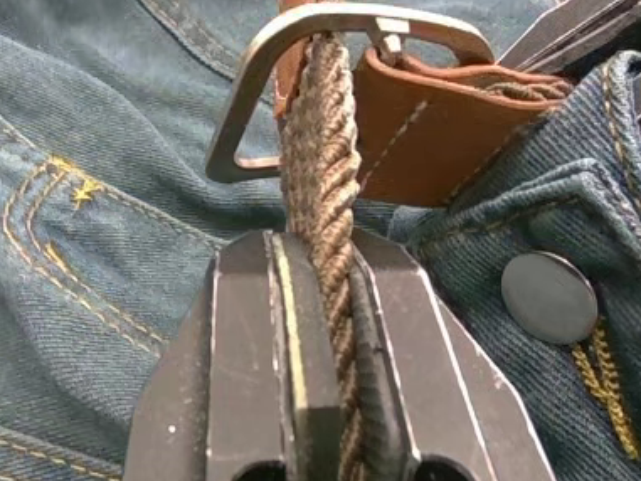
Measured from the camera, the metal button near (x=549, y=298) is 11 cm away.
Comparing pixel (x=5, y=187) with the silver buckle near (x=248, y=91), the object at greater depth is pixel (x=5, y=187).
Going straight from the silver buckle near (x=248, y=91) to the metal button near (x=549, y=298) covers 6 cm.
Measured from the camera, pixel (x=347, y=424) is 7 cm away.
In camera coordinates, pixel (x=123, y=84) has a depth of 19 cm.
The camera depth at pixel (x=24, y=416) is 13 cm.
Of pixel (x=628, y=480) and pixel (x=51, y=212), the lower depth value goes to pixel (x=628, y=480).
The 3D distance between pixel (x=123, y=84) and pixel (x=24, y=416) comes to 10 cm.
